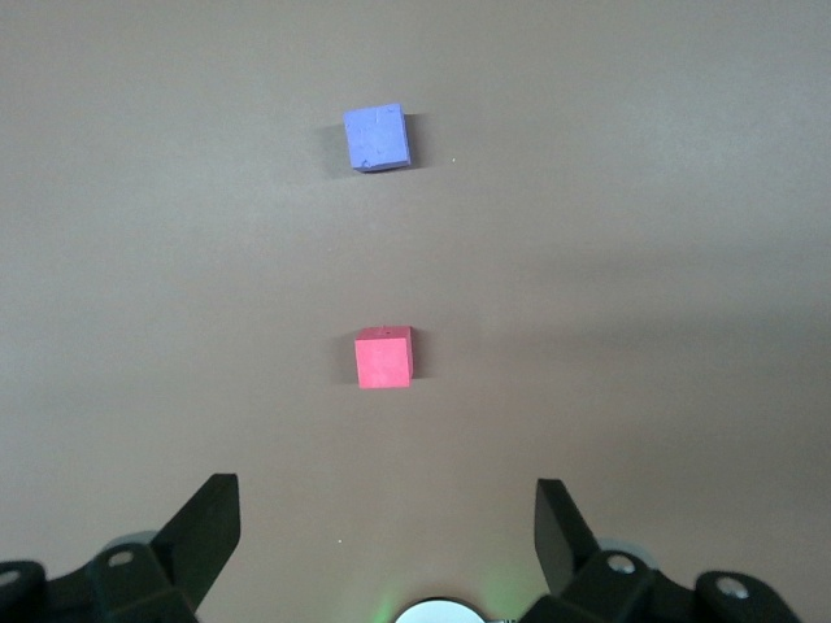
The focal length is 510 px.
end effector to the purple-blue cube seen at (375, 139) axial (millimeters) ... 385
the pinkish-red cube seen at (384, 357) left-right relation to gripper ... left
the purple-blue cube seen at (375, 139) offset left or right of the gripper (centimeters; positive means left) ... 3.6
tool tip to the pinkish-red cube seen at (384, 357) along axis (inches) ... 16.2
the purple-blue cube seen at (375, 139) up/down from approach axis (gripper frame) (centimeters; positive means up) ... 21.6
